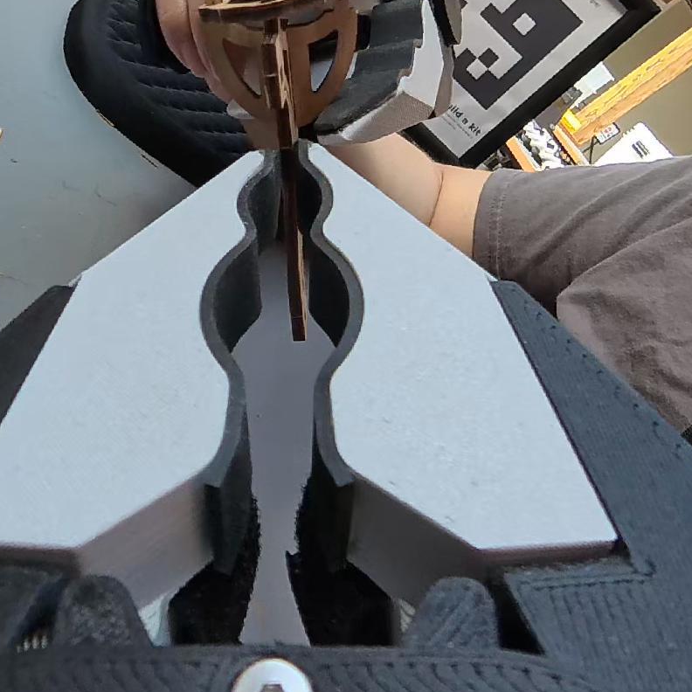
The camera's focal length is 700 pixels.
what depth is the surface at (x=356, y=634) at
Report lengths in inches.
Roughly 10.1 inches.
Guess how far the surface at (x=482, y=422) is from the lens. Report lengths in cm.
Roughly 8.0 centimeters.
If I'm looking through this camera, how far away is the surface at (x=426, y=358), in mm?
Roughly 87 millimeters.
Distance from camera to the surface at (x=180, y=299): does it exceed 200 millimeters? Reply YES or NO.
NO.
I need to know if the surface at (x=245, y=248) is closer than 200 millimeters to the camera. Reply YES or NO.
YES.
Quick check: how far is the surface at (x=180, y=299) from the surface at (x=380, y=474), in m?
Roughly 0.036 meters.
